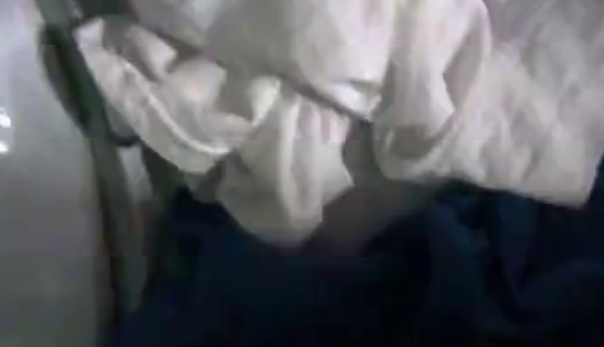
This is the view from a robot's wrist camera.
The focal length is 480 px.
What's the camera's distance to point (x=497, y=9)?
Answer: 21.4 cm.
What's the camera's distance to point (x=217, y=164)?
Answer: 27.7 cm.
What's the camera's distance to point (x=288, y=100)?
Answer: 24.4 cm.
